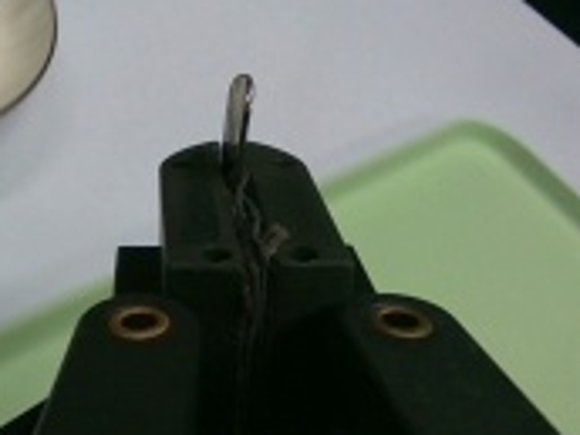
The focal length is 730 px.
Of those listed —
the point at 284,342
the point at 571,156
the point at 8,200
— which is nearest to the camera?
the point at 284,342

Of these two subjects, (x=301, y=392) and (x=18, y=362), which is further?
(x=18, y=362)

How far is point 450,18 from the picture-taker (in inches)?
21.10

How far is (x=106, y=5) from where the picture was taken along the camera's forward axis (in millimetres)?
360

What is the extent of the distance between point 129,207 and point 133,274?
0.649 ft

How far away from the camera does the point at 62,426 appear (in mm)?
58

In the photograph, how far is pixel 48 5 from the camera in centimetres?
28.6

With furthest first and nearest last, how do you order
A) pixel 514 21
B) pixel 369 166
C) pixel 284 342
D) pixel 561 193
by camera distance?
pixel 514 21 > pixel 561 193 > pixel 369 166 > pixel 284 342

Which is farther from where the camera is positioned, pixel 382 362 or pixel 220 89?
pixel 220 89

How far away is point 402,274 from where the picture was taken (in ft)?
1.09

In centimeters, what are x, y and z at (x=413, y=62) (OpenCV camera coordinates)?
(7.4, -9.7, 47.0)

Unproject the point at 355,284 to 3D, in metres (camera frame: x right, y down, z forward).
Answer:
(0.007, 0.008, 0.088)

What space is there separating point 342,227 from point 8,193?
0.14m

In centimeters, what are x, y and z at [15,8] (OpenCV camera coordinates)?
(-11.6, -8.9, 29.2)

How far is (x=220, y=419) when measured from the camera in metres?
0.09

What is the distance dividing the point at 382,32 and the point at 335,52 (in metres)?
0.06

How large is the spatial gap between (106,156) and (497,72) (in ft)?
1.02

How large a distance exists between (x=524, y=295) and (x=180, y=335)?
0.32 metres

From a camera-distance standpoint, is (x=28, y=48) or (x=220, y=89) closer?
(x=28, y=48)

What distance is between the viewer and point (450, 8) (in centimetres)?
54.7

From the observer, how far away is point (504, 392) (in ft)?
0.23

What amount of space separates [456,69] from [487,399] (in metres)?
0.45

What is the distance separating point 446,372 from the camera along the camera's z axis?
7.1 cm
